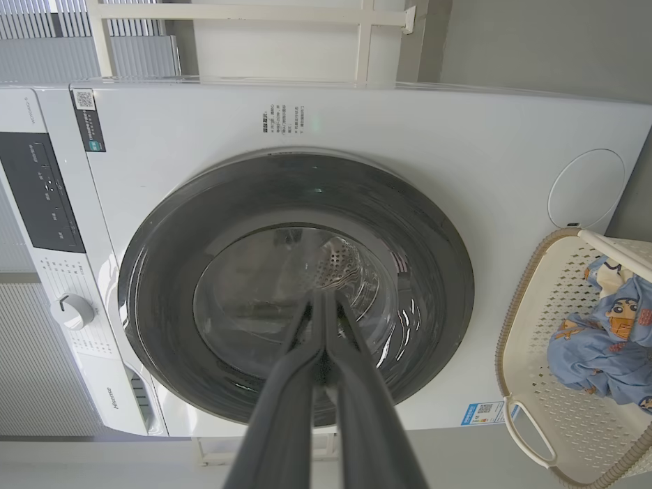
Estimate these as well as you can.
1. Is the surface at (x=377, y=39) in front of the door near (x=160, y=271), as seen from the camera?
no
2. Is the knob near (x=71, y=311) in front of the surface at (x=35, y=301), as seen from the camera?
yes
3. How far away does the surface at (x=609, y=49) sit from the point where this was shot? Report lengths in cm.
Approximately 48.1 centimetres.
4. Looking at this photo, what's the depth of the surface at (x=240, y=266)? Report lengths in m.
It's 0.476 metres away.
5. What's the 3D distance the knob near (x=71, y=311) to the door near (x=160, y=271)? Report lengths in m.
Estimated: 0.177 metres.
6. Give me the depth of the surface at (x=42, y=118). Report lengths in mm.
The depth is 349 millimetres.
